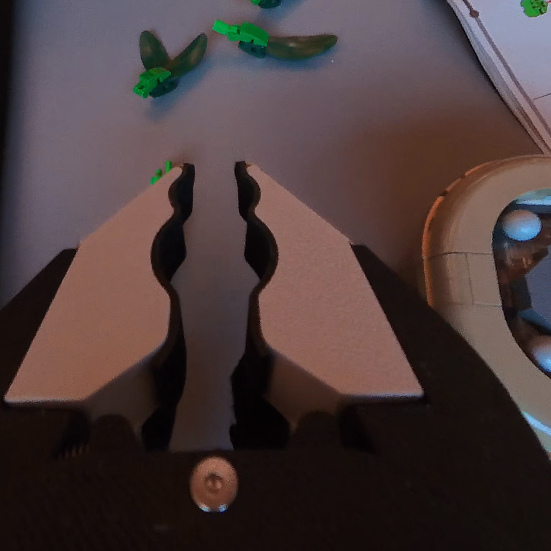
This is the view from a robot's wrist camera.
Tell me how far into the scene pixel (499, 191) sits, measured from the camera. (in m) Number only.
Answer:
0.143
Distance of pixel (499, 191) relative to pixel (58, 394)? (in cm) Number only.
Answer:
14.2
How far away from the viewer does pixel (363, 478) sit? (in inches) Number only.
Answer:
2.3
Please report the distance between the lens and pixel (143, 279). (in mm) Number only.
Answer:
84
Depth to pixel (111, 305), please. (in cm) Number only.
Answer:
7.9
